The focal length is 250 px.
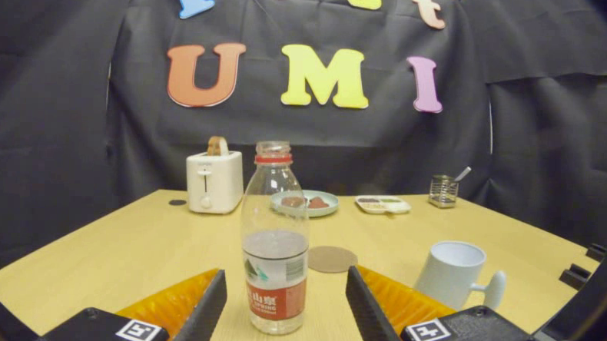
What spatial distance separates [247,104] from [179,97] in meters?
0.28

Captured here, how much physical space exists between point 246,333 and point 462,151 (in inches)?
47.16

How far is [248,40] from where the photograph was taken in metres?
0.86

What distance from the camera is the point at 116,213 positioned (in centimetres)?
54.1

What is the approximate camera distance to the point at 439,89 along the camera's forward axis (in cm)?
96.9

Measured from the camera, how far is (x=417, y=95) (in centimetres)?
95.8

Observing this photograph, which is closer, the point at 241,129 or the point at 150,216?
the point at 150,216

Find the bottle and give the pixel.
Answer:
(275,249)

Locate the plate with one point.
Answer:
(306, 202)

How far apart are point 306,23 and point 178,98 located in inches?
25.78

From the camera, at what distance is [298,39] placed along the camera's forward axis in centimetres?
89.5

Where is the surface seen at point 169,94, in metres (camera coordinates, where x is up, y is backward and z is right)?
(0.343, -0.826, -0.522)

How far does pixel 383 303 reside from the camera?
0.330 ft

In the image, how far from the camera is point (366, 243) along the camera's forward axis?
0.49m

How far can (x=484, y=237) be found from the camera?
45.8cm

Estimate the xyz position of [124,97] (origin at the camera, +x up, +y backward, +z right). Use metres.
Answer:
(0.340, -0.755, -0.712)

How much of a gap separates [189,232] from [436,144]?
40.61 inches

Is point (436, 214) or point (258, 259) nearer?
point (258, 259)

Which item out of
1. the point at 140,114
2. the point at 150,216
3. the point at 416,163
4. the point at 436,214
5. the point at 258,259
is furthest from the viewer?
the point at 416,163
